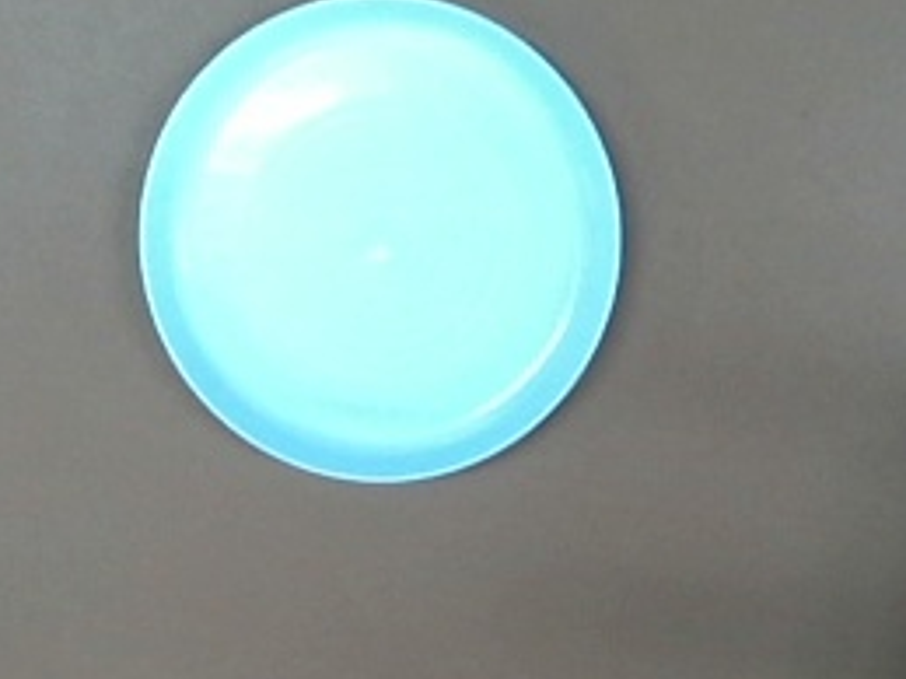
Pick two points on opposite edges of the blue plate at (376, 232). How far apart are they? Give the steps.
Physical size ~ 18.8 cm
Edges: (138, 238), (624, 238)
Size in the image = 624 - 138 = 486 px
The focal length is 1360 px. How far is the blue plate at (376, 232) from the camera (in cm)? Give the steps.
Depth = focal length * physical size / size in the image = 1360 * 18.8 / 486 = 52.6 cm
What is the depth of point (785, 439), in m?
0.554
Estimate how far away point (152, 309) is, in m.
0.528
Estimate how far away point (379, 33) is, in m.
0.509
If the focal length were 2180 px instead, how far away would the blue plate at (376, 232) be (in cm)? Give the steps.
Depth = focal length * physical size / size in the image = 2180 * 18.8 / 486 = 84.3 cm
